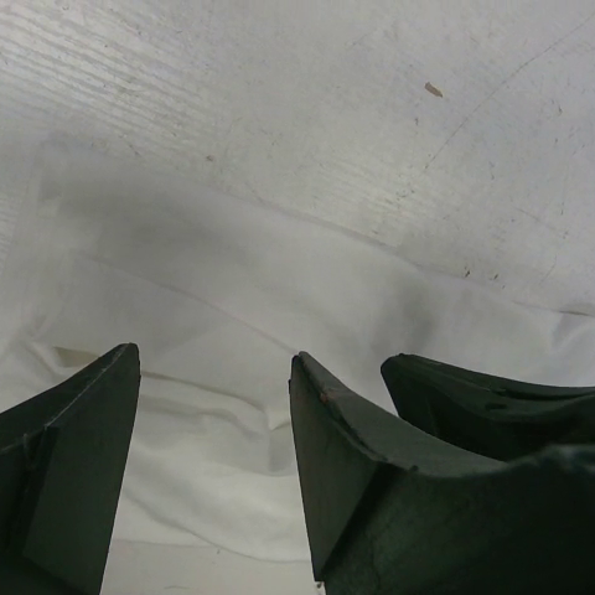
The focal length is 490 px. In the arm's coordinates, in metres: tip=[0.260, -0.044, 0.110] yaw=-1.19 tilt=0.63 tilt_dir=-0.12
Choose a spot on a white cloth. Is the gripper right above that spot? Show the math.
White cloth: pixel (224, 285)
Where the gripper would land: (155, 274)
Error right in the picture ~ 0.036 m
Error up in the picture ~ -0.009 m
Picture right, in the arm's axes = (cos(yaw), sin(yaw)) = (cos(-1.19), sin(-1.19)) = (0.372, -0.928)
Picture up, in the arm's axes = (-sin(yaw), cos(yaw)) = (0.928, 0.372)
Move = error right * picture right + error up * picture up = 0.036 * (0.372, -0.928) + (-0.009) * (0.928, 0.372) = (0.005, -0.037) m
Target = tip + move = (0.260, -0.044) + (0.005, -0.037) = (0.265, -0.081) m
Length of the move = sqrt(0.005**2 + (-0.037)**2) = 0.037 m
Lined up (within 0.02 m)? 0.037 >= 0.02, so no
